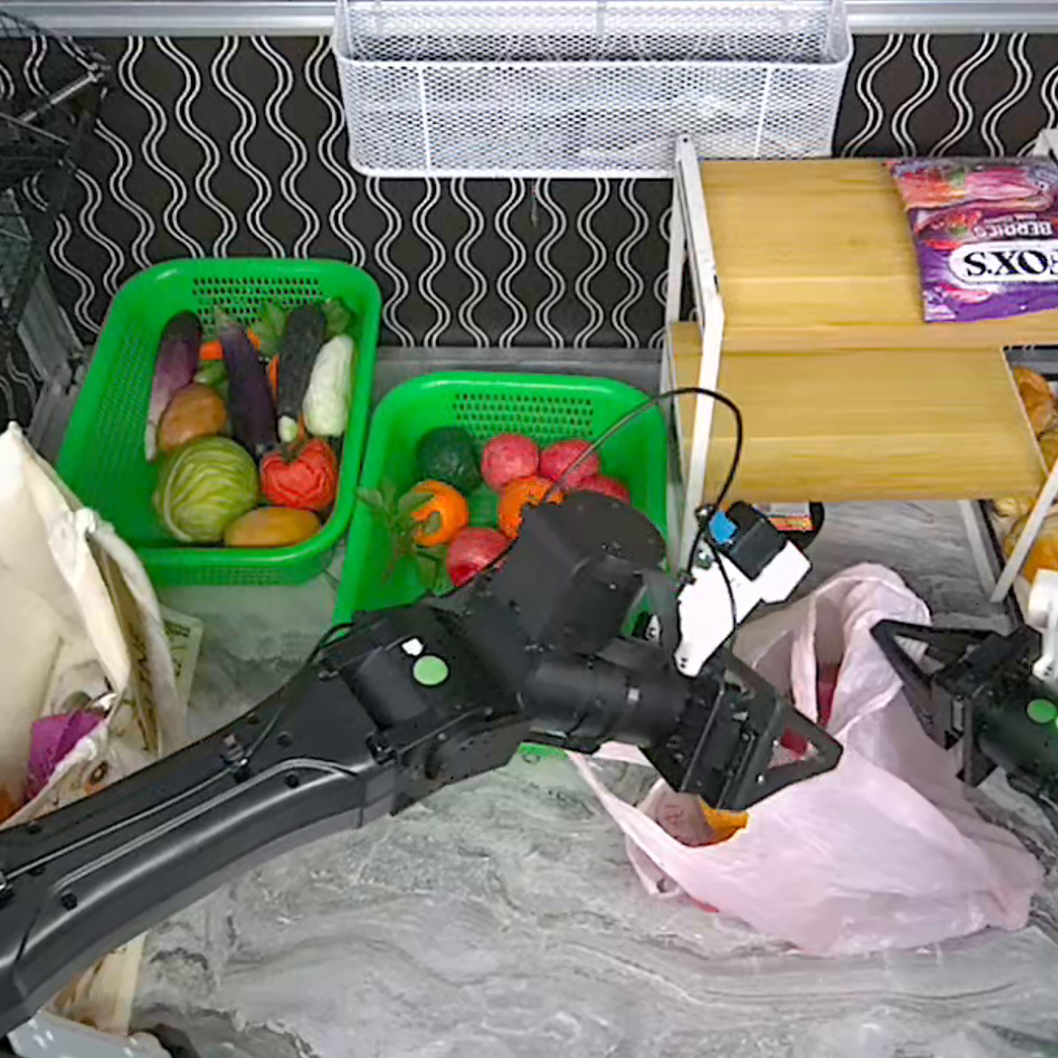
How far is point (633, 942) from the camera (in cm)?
85.8
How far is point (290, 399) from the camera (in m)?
1.12
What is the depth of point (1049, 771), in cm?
65.3
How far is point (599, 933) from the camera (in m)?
0.86
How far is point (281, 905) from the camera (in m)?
0.87
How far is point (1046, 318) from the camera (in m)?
0.79
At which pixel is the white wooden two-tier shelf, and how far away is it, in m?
(843, 329), 0.787 m
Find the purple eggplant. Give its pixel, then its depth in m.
(248, 396), 1.137 m
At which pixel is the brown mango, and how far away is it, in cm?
(252, 526), 100.9 cm
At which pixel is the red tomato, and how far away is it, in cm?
(300, 473), 104.8 cm
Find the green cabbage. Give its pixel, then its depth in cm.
(202, 483), 100.8 cm
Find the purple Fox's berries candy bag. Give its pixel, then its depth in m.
(995, 236), 0.802 m
